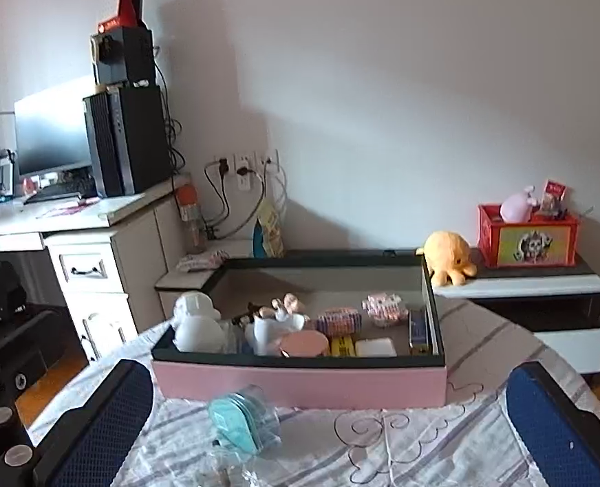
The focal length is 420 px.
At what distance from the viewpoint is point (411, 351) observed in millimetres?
416

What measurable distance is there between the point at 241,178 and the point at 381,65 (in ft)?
2.107

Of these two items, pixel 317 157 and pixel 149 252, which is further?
pixel 317 157

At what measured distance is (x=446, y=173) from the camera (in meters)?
1.397

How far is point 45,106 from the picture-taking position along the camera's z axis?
58.17 inches

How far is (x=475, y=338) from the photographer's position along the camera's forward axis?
425mm

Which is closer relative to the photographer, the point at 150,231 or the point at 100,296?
the point at 100,296

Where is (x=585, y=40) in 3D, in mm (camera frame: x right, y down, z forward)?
(997, -728, 1122)

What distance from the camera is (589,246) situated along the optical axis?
1.351m

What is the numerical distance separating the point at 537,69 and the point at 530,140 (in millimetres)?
259

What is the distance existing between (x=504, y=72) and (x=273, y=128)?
0.838m

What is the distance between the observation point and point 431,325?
17.15 inches

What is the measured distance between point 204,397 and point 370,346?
171 mm

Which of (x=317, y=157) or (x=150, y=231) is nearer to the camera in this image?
(x=150, y=231)

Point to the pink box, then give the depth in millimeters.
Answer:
(301, 384), 358 millimeters

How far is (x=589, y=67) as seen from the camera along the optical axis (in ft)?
3.773

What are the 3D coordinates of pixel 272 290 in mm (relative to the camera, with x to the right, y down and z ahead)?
(-39, 65, 585)

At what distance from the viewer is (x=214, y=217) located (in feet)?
5.295
